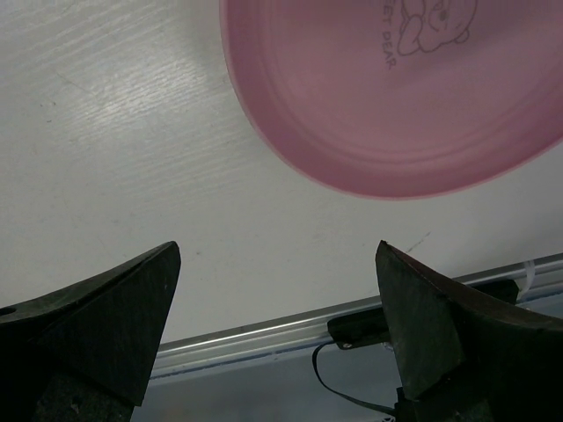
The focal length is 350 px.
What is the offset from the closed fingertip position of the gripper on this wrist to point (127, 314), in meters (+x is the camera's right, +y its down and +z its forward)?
(-0.043, 0.013, -0.047)

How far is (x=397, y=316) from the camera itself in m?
0.121

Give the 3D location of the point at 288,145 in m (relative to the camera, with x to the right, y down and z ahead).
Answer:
(0.000, -0.035, 0.191)

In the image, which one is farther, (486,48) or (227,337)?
(227,337)

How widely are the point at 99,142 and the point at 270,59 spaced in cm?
11.5

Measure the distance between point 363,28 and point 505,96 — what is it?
0.309 feet

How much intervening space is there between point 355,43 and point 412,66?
34 mm

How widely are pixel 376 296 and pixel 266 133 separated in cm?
24.5

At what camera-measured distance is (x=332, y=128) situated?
0.201m

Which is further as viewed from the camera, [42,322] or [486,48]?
[486,48]

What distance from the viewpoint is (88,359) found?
83 mm

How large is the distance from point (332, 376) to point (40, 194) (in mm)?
453

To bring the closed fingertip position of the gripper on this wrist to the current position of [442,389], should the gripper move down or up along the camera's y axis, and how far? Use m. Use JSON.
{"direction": "down", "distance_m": 0.026}

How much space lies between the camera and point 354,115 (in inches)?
7.81

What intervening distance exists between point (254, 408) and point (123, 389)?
589mm

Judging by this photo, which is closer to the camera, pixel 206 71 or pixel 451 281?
pixel 451 281

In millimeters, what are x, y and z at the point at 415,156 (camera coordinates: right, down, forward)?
(80, -33, 217)

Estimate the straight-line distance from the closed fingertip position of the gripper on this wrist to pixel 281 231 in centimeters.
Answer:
12.4

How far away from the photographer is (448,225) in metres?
0.281

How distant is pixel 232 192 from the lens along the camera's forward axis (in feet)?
0.787

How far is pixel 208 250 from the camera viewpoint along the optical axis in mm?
284

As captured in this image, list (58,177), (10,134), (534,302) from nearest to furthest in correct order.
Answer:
(10,134) → (58,177) → (534,302)

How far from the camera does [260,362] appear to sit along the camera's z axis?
457mm

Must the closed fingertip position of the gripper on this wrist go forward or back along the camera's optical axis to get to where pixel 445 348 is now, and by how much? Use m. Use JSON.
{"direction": "back", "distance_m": 0.066}

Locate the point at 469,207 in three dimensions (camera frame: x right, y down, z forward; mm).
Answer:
(141, -1, 267)

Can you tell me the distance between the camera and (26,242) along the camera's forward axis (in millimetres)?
264

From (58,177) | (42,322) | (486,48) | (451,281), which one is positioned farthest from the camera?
(58,177)
